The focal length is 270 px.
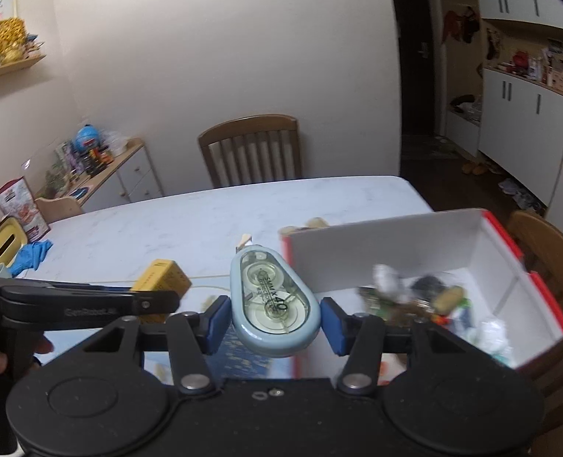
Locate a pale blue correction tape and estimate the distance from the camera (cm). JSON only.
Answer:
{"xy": [274, 308], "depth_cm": 13.2}

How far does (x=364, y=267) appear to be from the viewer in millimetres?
354

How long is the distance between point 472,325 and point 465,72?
9.930 ft

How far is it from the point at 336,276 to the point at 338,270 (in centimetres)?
1.0

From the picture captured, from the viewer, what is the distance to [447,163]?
2253 mm

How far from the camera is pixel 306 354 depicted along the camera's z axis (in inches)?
11.95

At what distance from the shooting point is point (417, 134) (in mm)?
2713

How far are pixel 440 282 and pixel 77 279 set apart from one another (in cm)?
69.3

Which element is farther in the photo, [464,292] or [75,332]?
[75,332]

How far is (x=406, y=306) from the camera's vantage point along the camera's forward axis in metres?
0.29

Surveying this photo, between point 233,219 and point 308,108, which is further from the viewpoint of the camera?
point 308,108

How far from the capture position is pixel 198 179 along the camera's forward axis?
4.580ft

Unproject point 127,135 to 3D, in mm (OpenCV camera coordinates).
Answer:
(-797, -495, 1212)

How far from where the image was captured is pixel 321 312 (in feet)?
0.41

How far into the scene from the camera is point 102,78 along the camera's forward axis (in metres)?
1.01

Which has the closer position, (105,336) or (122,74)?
(105,336)

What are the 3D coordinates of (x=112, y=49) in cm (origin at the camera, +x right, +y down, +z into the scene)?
(-81.4, -88.5, 92.9)

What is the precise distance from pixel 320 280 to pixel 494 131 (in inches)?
94.54
